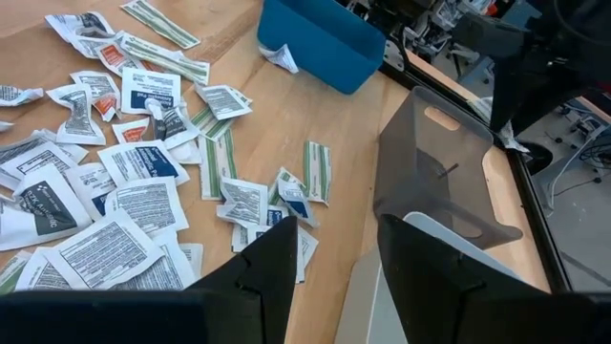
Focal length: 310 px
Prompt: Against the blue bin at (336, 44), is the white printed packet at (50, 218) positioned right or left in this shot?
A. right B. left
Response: B. left

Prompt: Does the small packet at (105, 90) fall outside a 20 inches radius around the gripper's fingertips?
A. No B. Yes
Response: A. No

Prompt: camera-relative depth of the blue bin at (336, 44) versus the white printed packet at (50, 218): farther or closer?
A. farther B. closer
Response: A. farther

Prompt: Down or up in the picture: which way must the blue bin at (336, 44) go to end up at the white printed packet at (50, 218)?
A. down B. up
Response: A. down

